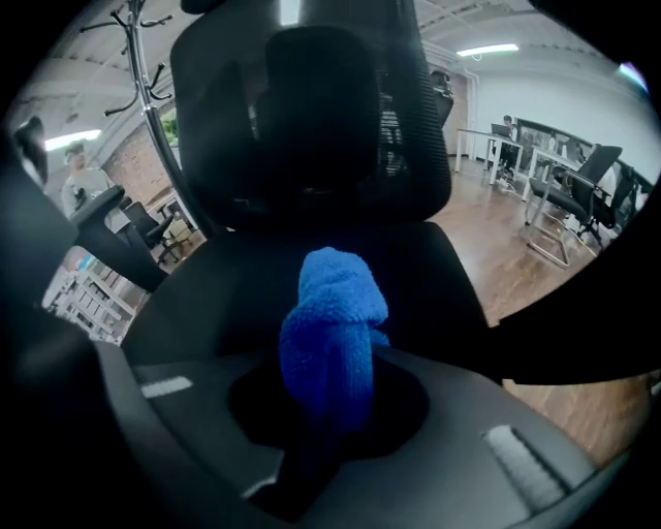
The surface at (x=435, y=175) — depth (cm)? Roughly 17.5 cm.
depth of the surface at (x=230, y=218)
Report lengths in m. Somewhere near 0.294 m.
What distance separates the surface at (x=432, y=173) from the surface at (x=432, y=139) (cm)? 4.5 cm or so.
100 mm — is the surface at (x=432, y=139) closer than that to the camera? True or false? false
